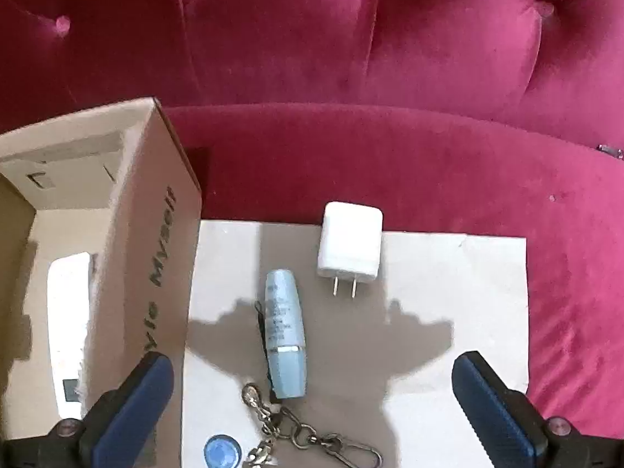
Q: If y grows downward from the top of the photo, does the pale blue tube have a bigger y than the blue fob?
A: no
Q: If I crop a thin strip at a time from the right side, which of the blue fob or the metal keychain stays in the picture longer?
A: the blue fob
Q: If this photo were mirrored left-to-right, would the blue fob then appear to the left of the metal keychain?
A: no
